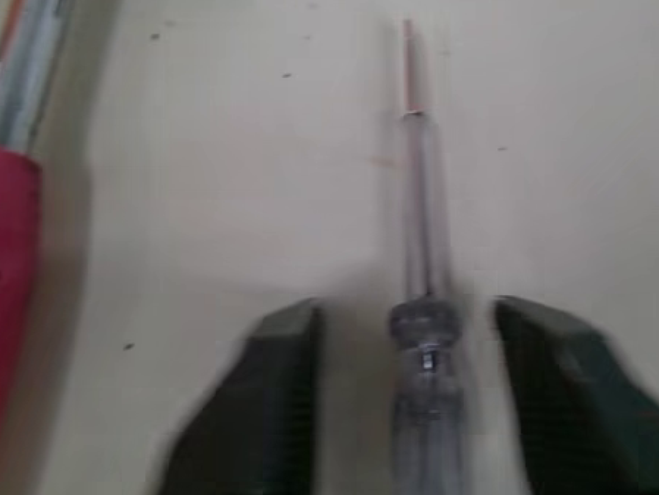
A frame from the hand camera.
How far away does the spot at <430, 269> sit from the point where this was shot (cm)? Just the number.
10.0

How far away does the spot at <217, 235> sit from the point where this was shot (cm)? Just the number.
10.7

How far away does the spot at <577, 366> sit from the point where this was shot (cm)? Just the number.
6.9

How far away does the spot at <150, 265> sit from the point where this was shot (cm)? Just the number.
10.4

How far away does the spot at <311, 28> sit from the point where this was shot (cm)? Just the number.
12.4

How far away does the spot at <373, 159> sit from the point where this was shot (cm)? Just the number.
11.4

